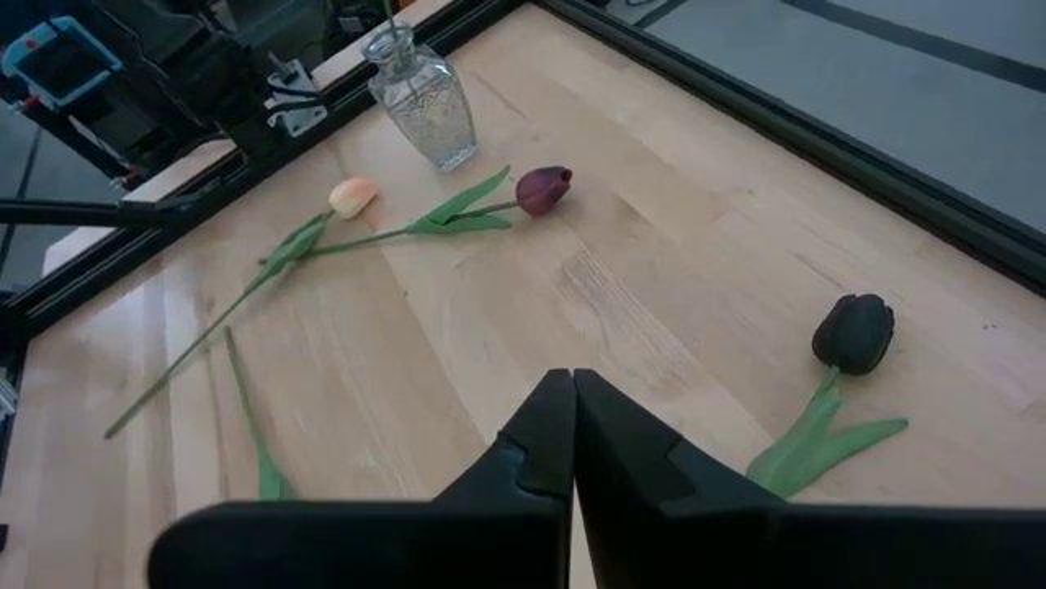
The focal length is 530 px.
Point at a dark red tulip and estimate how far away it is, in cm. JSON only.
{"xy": [543, 185], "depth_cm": 41.6}
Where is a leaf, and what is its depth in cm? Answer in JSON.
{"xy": [469, 195], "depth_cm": 44.4}
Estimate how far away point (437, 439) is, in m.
0.359
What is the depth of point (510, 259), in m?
0.424
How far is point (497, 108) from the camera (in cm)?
54.3
